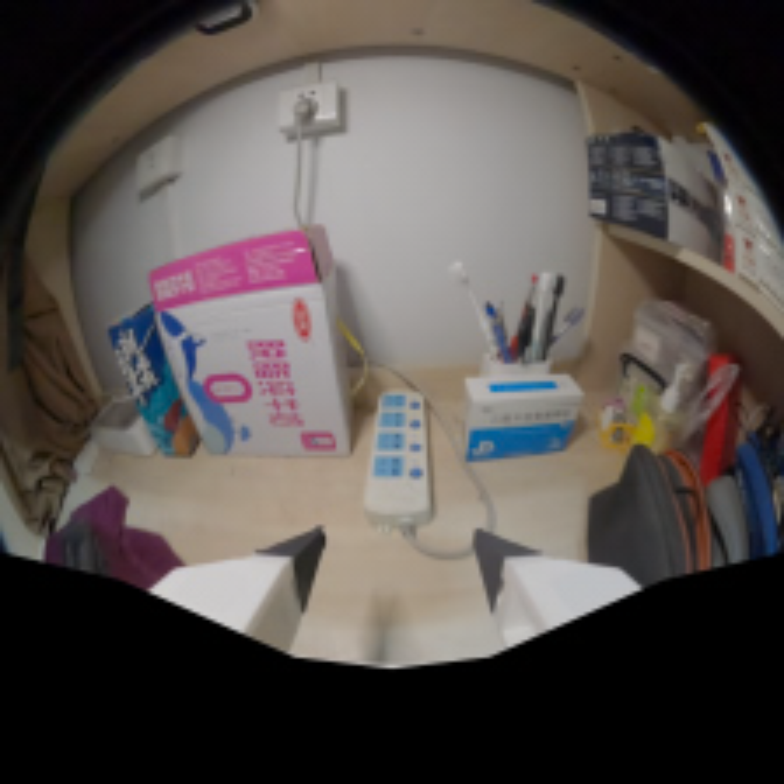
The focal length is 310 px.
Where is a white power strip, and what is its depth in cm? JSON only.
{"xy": [397, 474], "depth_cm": 32.3}
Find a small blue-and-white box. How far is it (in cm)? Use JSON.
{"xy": [523, 414], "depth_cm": 33.4}
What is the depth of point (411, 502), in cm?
29.3
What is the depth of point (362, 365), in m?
0.509
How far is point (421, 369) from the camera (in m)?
0.475
